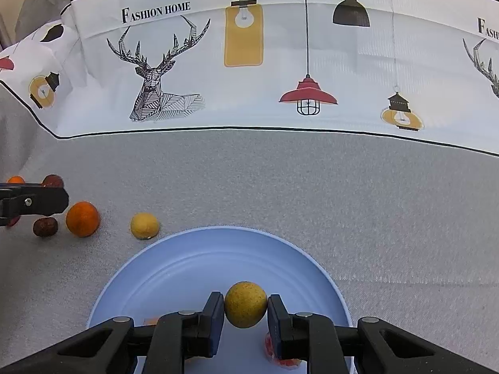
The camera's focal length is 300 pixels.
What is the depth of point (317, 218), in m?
0.284
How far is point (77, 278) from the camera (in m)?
0.267
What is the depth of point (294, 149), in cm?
34.8
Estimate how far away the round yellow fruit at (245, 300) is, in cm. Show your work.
Actual size ~ 2.3 cm
Endpoints: (245, 281), (245, 328)
Size in the image = 328 - 281 = 47 px
Distance = focal length * actual size / size in the image = 300 * 2.3 / 47 = 14.7 cm
